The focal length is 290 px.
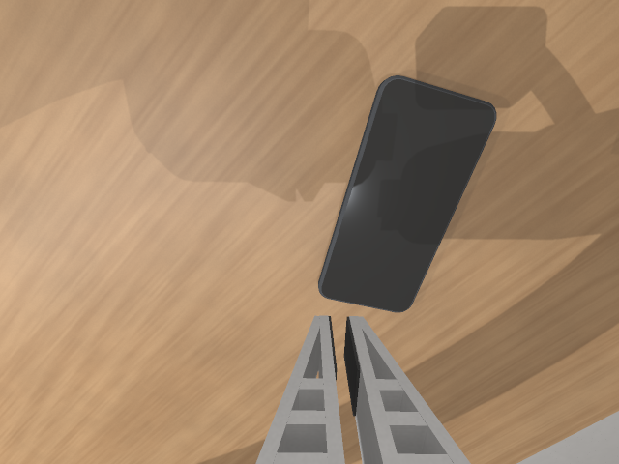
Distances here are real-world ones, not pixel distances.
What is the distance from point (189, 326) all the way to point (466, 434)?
0.900 feet

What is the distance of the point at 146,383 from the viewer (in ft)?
0.782

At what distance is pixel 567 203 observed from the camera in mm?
188

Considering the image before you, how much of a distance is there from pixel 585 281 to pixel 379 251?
0.160 m

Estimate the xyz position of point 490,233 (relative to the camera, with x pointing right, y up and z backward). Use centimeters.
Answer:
(12.4, -0.1, -19.5)

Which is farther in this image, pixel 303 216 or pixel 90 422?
pixel 90 422

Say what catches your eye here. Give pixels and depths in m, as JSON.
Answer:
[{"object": "phone", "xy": [403, 191], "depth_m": 0.174}]

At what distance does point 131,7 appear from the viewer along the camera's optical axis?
145mm

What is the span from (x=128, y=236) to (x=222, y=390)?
0.150 metres

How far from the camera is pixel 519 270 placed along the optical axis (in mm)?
206

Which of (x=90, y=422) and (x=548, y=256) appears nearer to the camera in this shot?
(x=548, y=256)

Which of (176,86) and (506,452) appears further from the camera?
(506,452)

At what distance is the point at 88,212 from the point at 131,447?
23.2cm

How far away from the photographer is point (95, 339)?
0.725ft

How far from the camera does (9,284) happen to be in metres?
0.202

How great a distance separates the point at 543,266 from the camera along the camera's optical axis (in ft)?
0.672

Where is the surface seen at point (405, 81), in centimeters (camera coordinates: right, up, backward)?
(5.1, 8.0, -15.2)

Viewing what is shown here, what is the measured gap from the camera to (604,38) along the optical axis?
15.4cm
